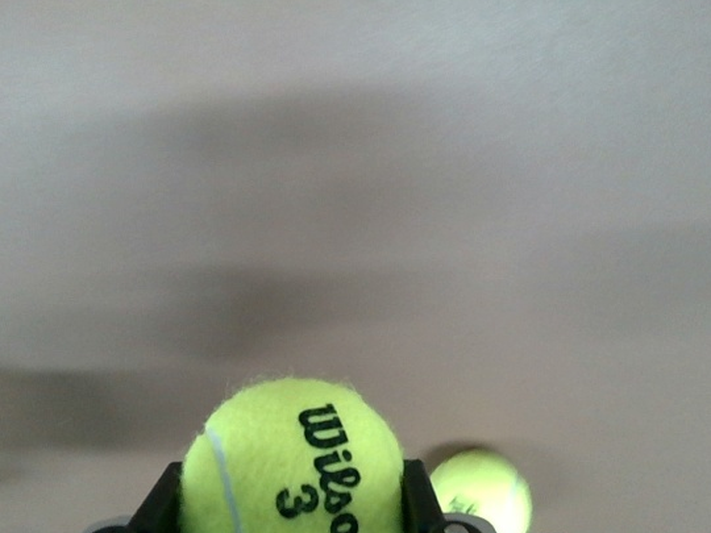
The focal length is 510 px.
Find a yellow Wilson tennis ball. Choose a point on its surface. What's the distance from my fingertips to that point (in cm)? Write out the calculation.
Where the fingertips would meet: pixel (296, 481), depth ≈ 16.4 cm
Yellow Wilson tennis ball: pixel (295, 492), depth ≈ 12.3 cm
Forward = object depth − fingertip depth = 12.3 − 16.4 = -4.1 cm
Right of the fingertips ≈ 0.3 cm
Down from the fingertips ≈ -1.2 cm
Straight-line distance = √(forward² + right² + down²) = √((-4.1)² + 0.3² + (-1.2)²) = 4.3 cm
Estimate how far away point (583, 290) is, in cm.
31.1
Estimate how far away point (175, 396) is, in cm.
38.2
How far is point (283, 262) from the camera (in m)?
0.329
